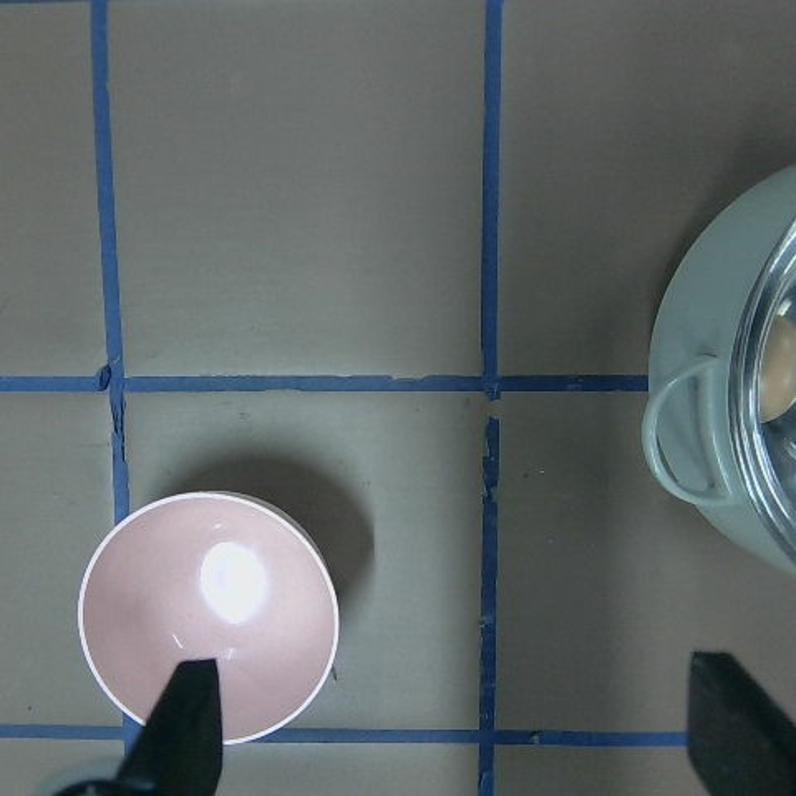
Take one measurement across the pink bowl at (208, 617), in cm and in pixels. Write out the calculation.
Real size ~ 14.9 cm
Edges: (82, 581), (337, 646)
Size in pixels = sqrt((337 - 82)**2 + (646 - 581)**2) = 263 px
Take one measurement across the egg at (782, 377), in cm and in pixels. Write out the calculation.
Real size ~ 5.3 cm
Edges: (776, 417), (791, 322)
Size in pixels = sqrt((791 - 776)**2 + (417 - 322)**2) = 96 px
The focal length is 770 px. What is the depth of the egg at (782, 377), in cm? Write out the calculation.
Distance from the camera = focal length * real size / size in pixels = 770 * 5.3 / 96 = 42.5 cm
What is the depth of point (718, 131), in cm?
46.7
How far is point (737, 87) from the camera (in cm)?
46.4
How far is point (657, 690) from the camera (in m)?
0.508
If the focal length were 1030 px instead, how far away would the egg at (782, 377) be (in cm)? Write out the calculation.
Distance from the camera = focal length * real size / size in pixels = 1030 * 5.3 / 96 = 56.9 cm
